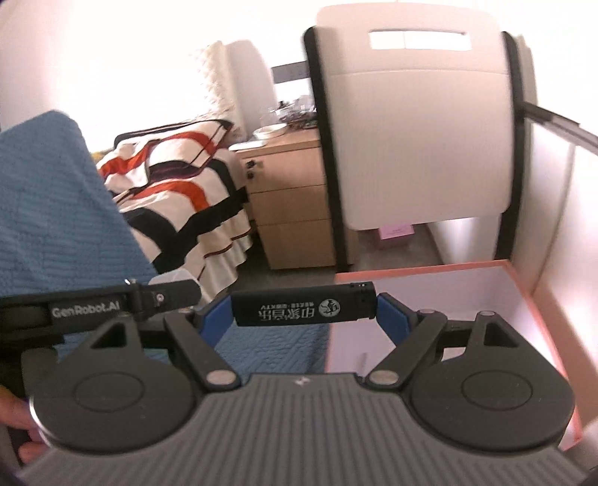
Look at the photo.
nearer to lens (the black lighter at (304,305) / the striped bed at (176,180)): the black lighter
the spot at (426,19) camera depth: 28cm
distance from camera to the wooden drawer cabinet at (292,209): 107cm
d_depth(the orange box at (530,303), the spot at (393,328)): 19cm
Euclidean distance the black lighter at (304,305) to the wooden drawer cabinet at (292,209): 96cm
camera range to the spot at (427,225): 128cm
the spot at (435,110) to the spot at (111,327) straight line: 42cm
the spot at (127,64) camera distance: 115cm
